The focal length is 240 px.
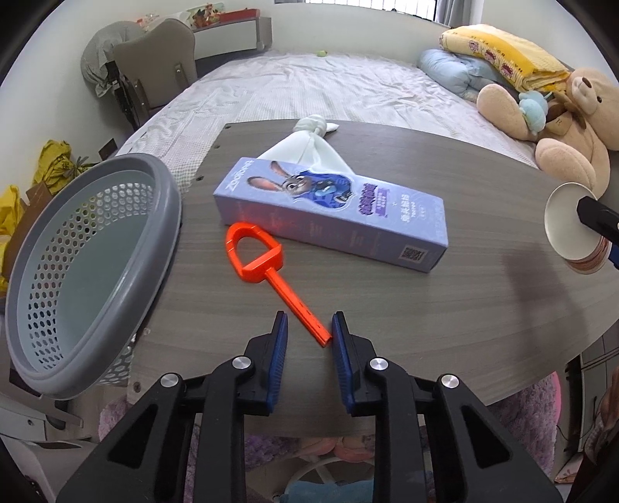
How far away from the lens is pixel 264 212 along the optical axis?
0.143 m

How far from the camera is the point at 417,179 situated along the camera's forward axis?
7.97 inches

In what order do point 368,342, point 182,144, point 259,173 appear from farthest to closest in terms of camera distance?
point 182,144 > point 259,173 > point 368,342

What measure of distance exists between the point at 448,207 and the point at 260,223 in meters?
0.162

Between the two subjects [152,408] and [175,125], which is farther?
[175,125]

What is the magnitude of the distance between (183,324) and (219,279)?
3.8 cm

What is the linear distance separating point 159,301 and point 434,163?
0.288m

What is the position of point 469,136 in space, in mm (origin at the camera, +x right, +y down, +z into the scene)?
(448, -341, 485)

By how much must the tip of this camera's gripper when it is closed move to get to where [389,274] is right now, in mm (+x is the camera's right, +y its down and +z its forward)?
(52, -24, 17)

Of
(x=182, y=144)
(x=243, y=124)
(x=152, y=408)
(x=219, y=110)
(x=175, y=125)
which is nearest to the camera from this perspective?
(x=152, y=408)

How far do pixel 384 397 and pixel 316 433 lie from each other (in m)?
0.061

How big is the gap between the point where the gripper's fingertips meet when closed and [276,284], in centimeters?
2.8

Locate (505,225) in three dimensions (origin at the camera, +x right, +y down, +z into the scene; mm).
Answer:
(197, -34, 176)

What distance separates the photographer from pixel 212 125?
44.4 cm

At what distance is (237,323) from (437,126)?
2.131 ft

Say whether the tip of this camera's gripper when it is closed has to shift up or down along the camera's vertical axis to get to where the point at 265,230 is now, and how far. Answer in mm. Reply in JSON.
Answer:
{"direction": "up", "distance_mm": 54}

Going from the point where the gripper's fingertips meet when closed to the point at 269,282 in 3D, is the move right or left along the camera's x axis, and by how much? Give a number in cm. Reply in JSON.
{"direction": "left", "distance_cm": 2.4}

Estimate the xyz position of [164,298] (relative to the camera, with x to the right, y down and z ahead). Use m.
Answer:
(-0.097, 0.026, 0.136)

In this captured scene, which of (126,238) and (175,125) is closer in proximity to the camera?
(126,238)

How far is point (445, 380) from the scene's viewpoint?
0.064m

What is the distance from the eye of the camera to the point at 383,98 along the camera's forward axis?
567 mm

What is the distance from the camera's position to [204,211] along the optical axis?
177mm

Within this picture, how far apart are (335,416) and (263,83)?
0.859 metres

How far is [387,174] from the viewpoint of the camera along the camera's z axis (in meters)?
0.204

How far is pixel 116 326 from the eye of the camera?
0.330 feet

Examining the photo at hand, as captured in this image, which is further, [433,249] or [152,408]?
[433,249]

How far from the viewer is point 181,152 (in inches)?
15.27
